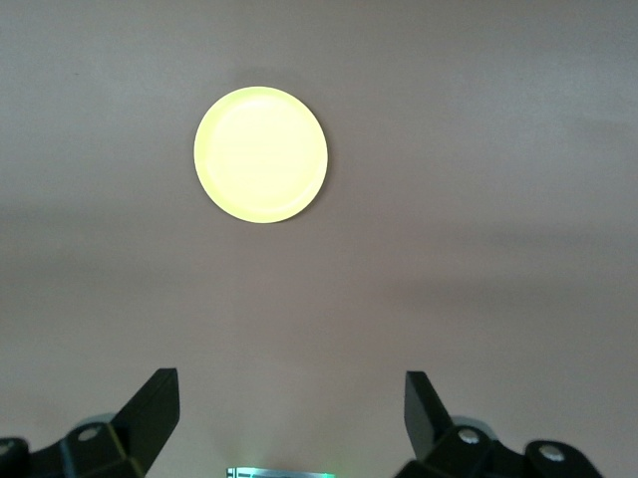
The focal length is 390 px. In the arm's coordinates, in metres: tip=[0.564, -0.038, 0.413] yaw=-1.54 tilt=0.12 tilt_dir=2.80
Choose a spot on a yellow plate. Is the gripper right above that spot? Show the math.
Yellow plate: at (260, 141)
Going straight down, the gripper lands at: (323, 217)
Offset right in the image ≈ -0.087 m
Offset up in the image ≈ 0.108 m
Image right, in the arm's axes = (cos(yaw), sin(yaw)) = (cos(-1.54), sin(-1.54)) = (0.031, -1.000)
Image up, in the arm's axes = (-sin(yaw), cos(yaw)) = (1.000, 0.031)
Move = offset right × image right + offset up × image up = -0.087 × (0.031, -1.000) + 0.108 × (1.000, 0.031) = (0.105, 0.090) m
New position = tip + move = (0.564, -0.038) + (0.105, 0.090) = (0.669, 0.052) m
Distance to move = √(0.105² + 0.090²) = 0.138 m
Lined up (within 0.02 m)? 0.138 ≥ 0.02, so no
